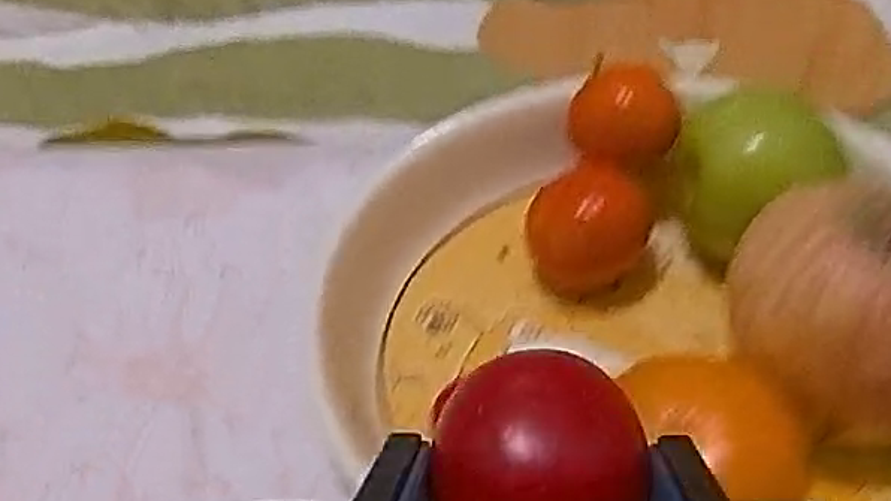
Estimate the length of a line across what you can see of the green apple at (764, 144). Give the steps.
Physical span ≈ 5.0 cm
Endpoints: (680, 209), (812, 108)
Span in pixels = sqrt((812 - 680)^2 + (209 - 108)^2) = 166 px
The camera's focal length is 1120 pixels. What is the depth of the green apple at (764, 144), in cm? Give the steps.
Distance from the camera = focal length * physical span / span in pixels = 1120 * 5.0 / 166 = 33.7 cm
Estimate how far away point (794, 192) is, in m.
0.289
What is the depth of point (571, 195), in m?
0.329
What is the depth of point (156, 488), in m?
0.293
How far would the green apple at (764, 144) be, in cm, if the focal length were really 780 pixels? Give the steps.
Distance from the camera = focal length * physical span / span in pixels = 780 * 5.0 / 166 = 23.5 cm
